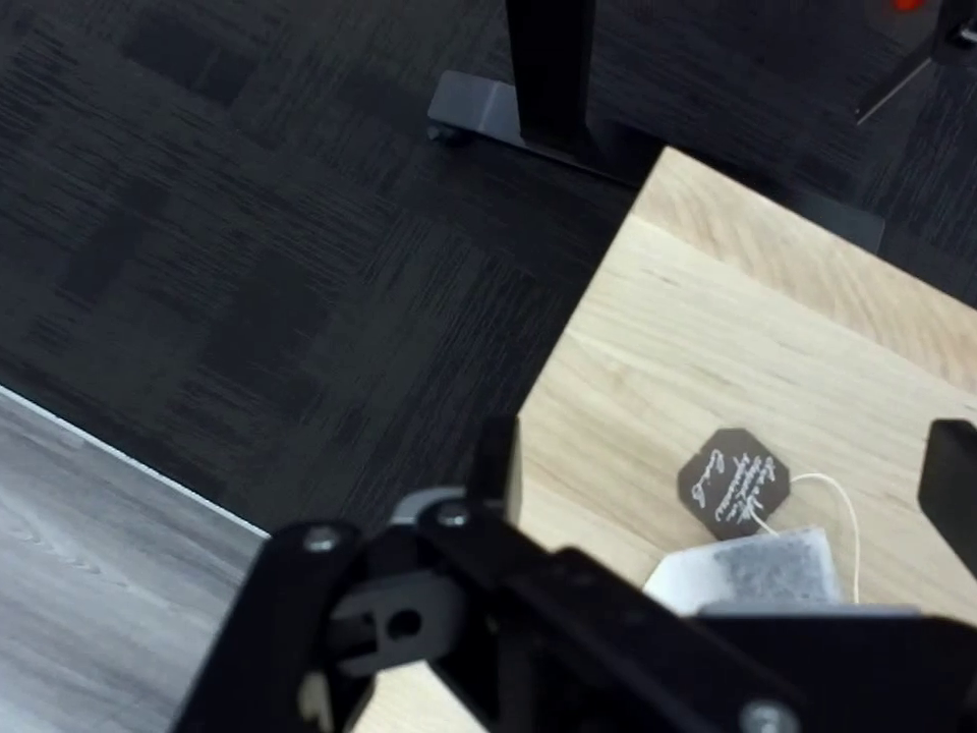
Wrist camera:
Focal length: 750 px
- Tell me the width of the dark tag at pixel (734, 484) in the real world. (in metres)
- For the dark tag at pixel (734, 484), the width is 0.028 m.
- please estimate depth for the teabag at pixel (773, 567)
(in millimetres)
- From the lens, the teabag at pixel (773, 567) is about 206 mm away.
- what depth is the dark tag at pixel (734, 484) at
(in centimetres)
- In this image, the depth of the dark tag at pixel (734, 484) is roughly 21.7 cm.
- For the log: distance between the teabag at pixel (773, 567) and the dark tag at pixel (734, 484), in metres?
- The teabag at pixel (773, 567) and the dark tag at pixel (734, 484) are 0.025 m apart.
